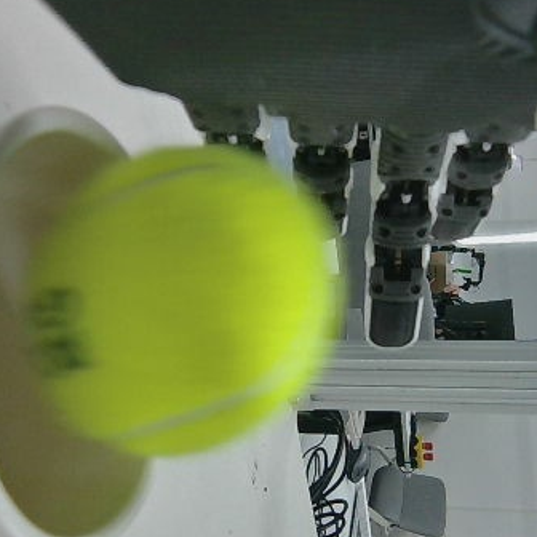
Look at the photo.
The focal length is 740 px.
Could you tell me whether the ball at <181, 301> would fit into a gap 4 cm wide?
no

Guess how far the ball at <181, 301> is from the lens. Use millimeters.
about 134 mm

